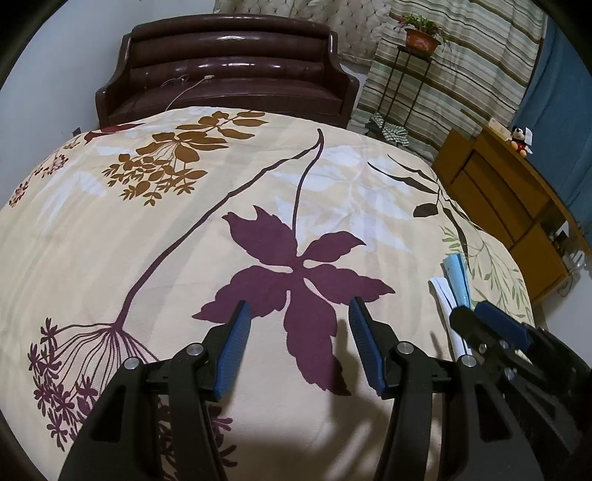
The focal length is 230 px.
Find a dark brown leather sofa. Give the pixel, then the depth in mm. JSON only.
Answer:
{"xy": [229, 74], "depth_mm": 1320}

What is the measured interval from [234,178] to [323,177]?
0.292ft

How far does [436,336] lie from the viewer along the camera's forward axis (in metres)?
0.14

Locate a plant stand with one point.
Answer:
(419, 55)

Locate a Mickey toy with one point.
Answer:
[520, 141]

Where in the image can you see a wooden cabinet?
(511, 207)

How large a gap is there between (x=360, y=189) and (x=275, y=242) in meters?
0.12

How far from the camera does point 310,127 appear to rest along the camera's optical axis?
34.4cm

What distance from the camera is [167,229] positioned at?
150 millimetres

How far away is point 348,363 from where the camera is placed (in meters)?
0.12

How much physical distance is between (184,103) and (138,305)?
1.46 metres

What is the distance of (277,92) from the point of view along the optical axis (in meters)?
1.27

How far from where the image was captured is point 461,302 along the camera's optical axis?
5.86 inches

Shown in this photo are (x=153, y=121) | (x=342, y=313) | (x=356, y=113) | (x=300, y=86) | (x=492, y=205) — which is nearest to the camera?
(x=342, y=313)

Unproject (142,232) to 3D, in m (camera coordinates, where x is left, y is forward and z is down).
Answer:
(0.120, 0.143, -0.013)

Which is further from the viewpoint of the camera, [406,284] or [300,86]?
[300,86]

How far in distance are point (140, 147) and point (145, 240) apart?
0.16 m

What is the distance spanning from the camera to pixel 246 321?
0.371 ft

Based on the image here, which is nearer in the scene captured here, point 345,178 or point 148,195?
point 148,195

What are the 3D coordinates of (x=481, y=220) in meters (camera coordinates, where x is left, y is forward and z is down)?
(-1.163, 1.095, -0.182)

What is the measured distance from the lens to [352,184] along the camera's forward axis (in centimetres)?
23.1
